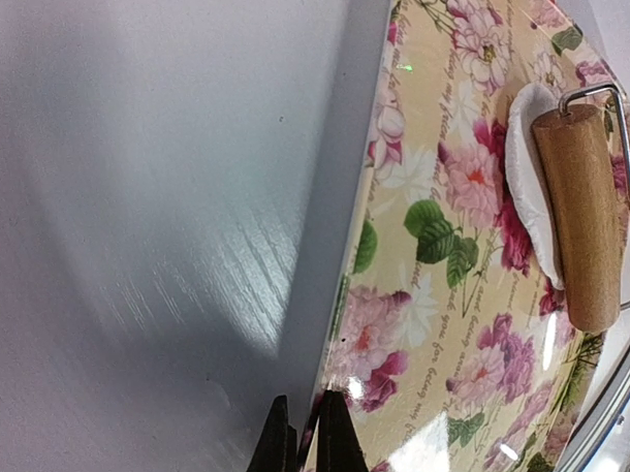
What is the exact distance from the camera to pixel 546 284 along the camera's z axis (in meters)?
0.144

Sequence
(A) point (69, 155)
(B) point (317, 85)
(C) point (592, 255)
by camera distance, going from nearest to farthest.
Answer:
(A) point (69, 155), (B) point (317, 85), (C) point (592, 255)

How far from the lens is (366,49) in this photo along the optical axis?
0.096 metres

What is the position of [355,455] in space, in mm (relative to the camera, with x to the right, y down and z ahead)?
(9, 47, 65)

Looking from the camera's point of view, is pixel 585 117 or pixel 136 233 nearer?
pixel 136 233

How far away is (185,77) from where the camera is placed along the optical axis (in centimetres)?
8.1

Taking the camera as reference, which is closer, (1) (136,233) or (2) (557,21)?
(1) (136,233)

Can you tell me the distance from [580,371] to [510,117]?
0.610ft

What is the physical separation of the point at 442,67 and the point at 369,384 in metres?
0.109

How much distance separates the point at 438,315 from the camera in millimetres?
114

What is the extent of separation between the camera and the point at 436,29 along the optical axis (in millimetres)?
105

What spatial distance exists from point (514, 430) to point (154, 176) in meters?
0.210

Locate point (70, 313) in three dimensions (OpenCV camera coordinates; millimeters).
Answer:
(-64, 20, 75)

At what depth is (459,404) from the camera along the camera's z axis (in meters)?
0.127

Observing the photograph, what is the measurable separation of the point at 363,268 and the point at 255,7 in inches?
3.23

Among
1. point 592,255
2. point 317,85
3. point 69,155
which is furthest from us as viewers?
point 592,255

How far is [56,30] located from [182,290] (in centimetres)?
8.0

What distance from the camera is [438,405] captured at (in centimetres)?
12.1

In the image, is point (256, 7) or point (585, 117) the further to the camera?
point (585, 117)

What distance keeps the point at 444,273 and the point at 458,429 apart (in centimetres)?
7.7

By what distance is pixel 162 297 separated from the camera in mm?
85

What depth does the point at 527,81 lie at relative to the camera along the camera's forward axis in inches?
5.00

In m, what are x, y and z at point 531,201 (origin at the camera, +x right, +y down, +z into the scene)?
(0.086, -0.013, 0.121)
